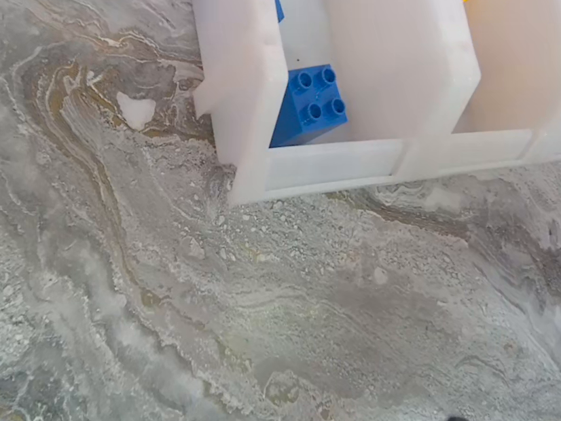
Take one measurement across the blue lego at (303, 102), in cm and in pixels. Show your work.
Physical size ≈ 3.4 cm
Opposite edges: (298, 69), (310, 139)
Size in pixels = √((310 - 298)² + (139 - 69)²) = 71 px
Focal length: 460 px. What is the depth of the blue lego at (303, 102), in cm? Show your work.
Depth = focal length · physical size / size in pixels = 460 · 3.4 / 71 = 22.0 cm
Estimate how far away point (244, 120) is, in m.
0.206
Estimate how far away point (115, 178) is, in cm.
23.1
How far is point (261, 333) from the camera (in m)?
0.247
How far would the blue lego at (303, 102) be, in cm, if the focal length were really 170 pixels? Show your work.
Depth = focal length · physical size / size in pixels = 170 · 3.4 / 71 = 8.1 cm
